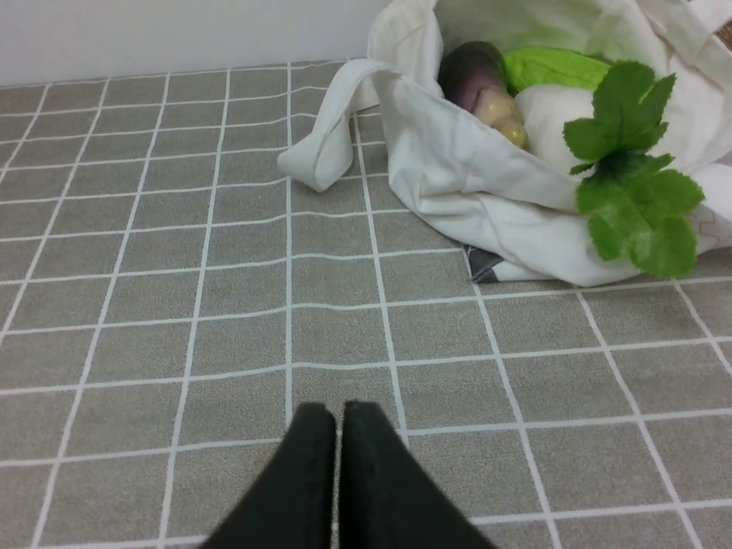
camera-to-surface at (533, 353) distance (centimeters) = 31.7
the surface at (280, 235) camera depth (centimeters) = 38.3
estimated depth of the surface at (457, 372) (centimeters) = 30.8
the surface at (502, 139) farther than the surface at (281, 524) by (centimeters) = 25.0
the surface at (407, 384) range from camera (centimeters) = 30.3
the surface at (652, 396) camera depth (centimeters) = 29.8
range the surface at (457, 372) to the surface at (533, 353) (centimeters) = 3.7
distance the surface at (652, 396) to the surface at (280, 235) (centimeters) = 20.2
